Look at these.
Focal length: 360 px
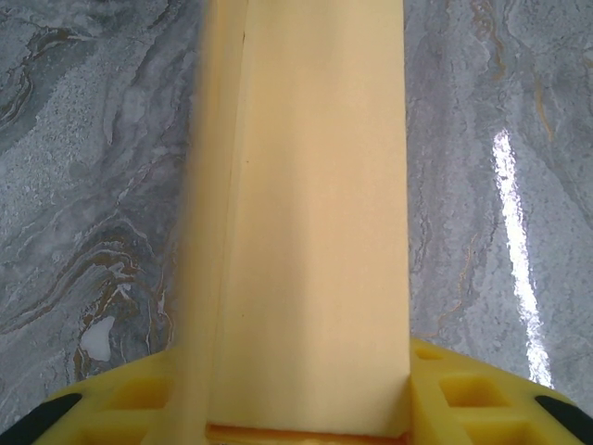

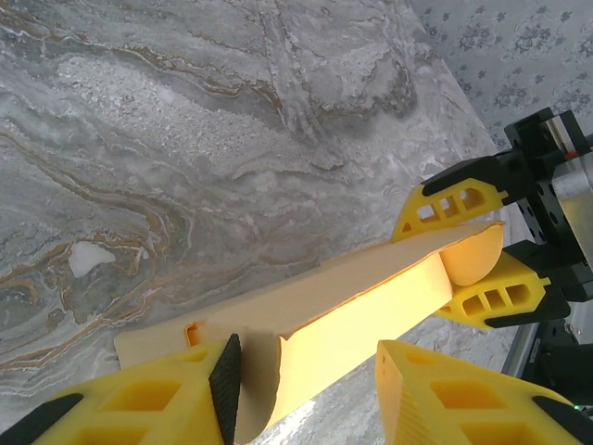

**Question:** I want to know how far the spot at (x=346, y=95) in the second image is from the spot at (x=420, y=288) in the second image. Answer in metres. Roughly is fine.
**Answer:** 0.27

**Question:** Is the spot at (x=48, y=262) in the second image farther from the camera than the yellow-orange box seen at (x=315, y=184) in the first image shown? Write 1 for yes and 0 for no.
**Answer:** 1

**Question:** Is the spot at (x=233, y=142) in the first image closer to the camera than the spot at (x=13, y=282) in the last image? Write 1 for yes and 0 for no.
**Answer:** 1

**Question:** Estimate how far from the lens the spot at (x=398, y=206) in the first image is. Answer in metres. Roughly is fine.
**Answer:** 0.08

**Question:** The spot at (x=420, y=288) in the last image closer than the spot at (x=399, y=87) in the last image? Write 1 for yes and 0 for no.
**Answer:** 1

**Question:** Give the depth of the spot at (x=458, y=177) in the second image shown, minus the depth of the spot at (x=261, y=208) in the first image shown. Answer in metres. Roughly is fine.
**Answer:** 0.11

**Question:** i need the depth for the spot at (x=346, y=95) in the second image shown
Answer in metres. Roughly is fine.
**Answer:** 0.38

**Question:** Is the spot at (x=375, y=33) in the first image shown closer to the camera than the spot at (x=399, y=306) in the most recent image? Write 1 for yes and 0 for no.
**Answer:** 1

